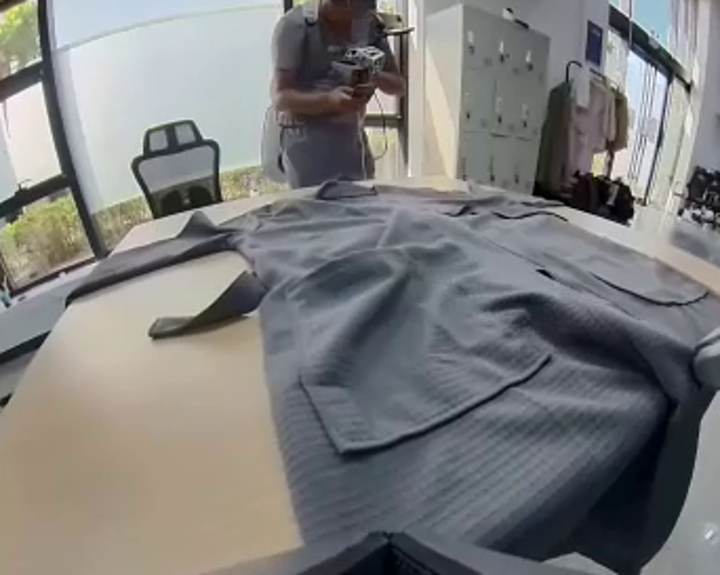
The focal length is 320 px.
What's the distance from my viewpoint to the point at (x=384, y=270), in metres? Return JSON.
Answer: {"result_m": 0.264}
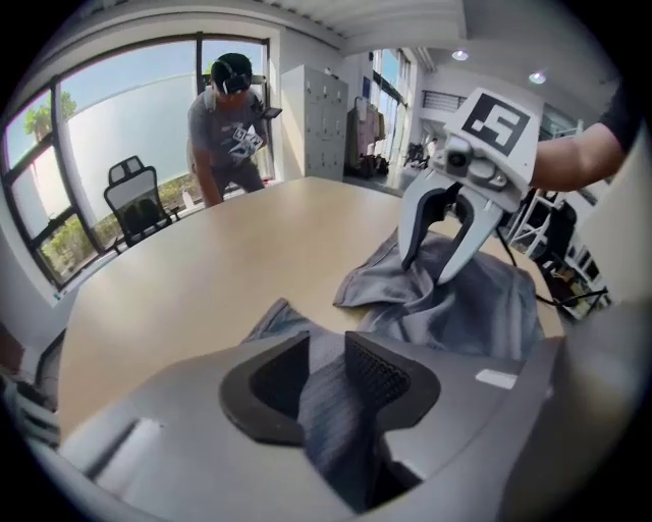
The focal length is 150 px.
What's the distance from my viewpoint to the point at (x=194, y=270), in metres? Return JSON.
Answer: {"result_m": 0.218}
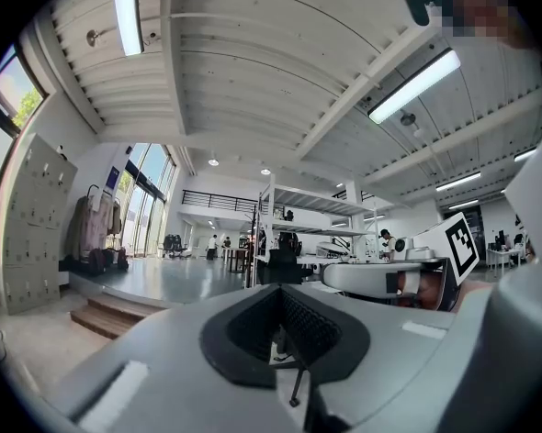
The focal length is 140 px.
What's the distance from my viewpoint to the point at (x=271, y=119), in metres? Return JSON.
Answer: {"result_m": 1.830}
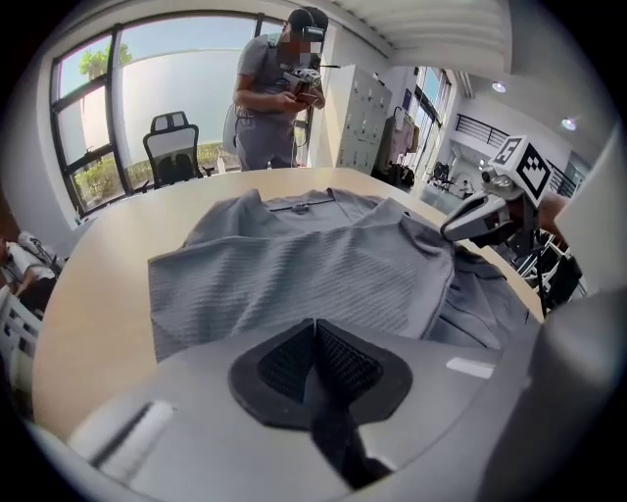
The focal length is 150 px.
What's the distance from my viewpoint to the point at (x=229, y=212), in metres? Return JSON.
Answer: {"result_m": 0.161}
